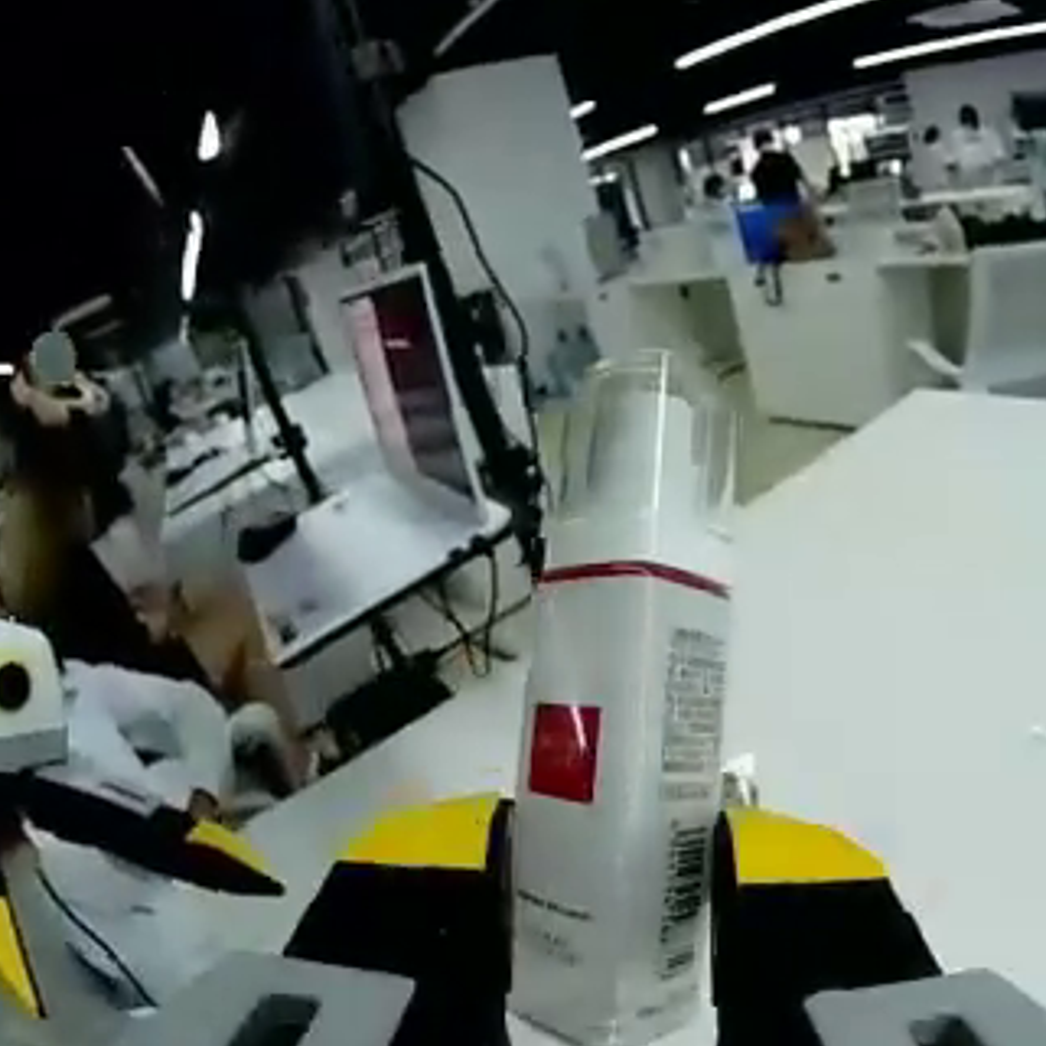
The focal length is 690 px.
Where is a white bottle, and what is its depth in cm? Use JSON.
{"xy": [624, 705], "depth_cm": 9.7}
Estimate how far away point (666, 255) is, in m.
3.570
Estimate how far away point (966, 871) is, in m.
0.321
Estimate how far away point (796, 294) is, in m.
2.749
